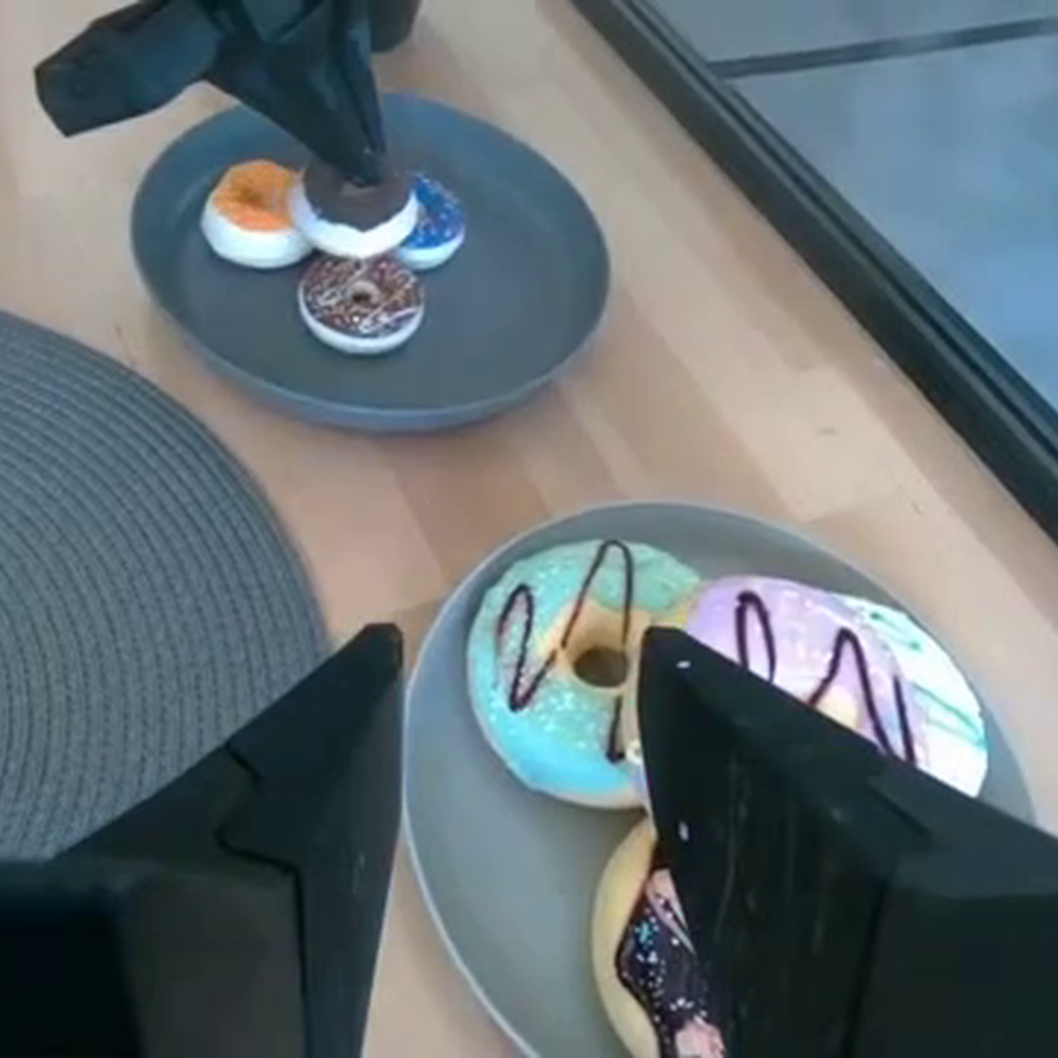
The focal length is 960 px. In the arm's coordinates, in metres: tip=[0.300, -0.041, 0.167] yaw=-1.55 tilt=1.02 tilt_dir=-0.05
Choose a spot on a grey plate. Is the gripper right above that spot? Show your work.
Grey plate: pixel (509, 850)
Where the gripper would land: (401, 1007)
Offset right in the picture ≈ 0.029 m
Offset up in the picture ≈ 0.041 m
Picture right, in the arm's axes = (cos(yaw), sin(yaw)) = (cos(-1.55), sin(-1.55)) = (0.021, -1.000)
Picture up, in the arm's axes = (-sin(yaw), cos(yaw)) = (1.000, 0.021)
Move = offset right × picture right + offset up × picture up = 0.029 × (0.021, -1.000) + 0.041 × (1.000, 0.021) = (0.042, -0.028) m
Target = tip + move = (0.300, -0.041) + (0.042, -0.028) = (0.342, -0.069) m
Length of the move = √(0.042² + (-0.028)²) = 0.050 m
Lined up (within 0.02 m)? 0.050 ≥ 0.02, so no
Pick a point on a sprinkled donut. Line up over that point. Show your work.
Sprinkled donut: pixel (360, 295)
Where the gripper would land: (401, 1007)
Offset right in the picture ≈ -0.028 m
Offset up in the picture ≈ 0.244 m
Picture right, in the arm's axes = (cos(yaw), sin(yaw)) = (cos(-1.55), sin(-1.55)) = (0.021, -1.000)
Picture up, in the arm's axes = (-sin(yaw), cos(yaw)) = (1.000, 0.021)
Move = offset right × picture right + offset up × picture up = -0.028 × (0.021, -1.000) + 0.244 × (1.000, 0.021) = (0.243, 0.033) m
Target = tip + move = (0.300, -0.041) + (0.243, 0.033) = (0.543, -0.008) m
Length of the move = √(0.243² + 0.033²) = 0.245 m
Lined up already (within 0.02 m)? 0.245 ≥ 0.02, so no
